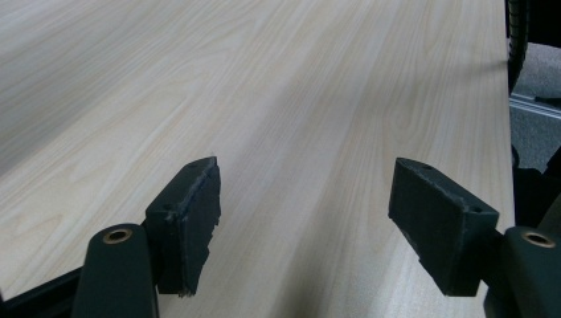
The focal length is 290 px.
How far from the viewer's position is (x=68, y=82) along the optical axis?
0.23 m

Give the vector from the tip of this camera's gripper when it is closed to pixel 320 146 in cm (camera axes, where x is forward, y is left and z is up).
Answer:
(7.7, -1.7, 1.5)

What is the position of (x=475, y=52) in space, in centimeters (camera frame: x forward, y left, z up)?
(25.4, -17.6, 9.5)

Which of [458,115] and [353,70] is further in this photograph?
[353,70]

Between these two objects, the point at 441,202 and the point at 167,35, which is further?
the point at 167,35

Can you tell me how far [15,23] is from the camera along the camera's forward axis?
0.29 meters

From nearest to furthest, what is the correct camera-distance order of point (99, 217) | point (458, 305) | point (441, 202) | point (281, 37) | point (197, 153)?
point (441, 202) < point (458, 305) < point (99, 217) < point (197, 153) < point (281, 37)

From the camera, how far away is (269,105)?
0.21 meters

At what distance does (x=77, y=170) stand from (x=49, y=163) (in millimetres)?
21

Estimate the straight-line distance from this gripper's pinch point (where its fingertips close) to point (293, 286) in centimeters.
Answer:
6.0

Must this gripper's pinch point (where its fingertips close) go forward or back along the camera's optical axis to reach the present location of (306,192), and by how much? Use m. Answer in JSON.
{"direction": "forward", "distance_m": 0.056}

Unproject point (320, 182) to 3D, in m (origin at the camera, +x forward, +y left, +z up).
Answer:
(0.173, -0.025, -0.014)

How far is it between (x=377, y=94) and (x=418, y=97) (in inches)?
1.22

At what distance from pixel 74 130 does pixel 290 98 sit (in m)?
0.16

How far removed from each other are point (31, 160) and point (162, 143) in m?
0.08

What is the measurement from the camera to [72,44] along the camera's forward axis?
0.27 m

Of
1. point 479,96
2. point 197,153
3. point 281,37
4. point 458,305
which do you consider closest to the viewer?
point 458,305

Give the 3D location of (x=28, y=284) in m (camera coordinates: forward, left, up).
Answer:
(0.138, 0.122, -0.061)

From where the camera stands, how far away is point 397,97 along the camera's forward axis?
219mm

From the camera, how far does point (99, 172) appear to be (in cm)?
17.8

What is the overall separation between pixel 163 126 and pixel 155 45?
0.11 metres

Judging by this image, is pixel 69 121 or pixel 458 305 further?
pixel 69 121

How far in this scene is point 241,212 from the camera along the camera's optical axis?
0.529 ft

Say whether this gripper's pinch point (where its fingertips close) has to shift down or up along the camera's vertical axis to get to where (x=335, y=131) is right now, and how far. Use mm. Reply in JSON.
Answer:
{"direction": "up", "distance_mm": 25}

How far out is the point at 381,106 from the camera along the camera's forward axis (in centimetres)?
21.3

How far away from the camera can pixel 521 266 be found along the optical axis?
0.185ft

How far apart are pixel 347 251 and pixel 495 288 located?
85 mm
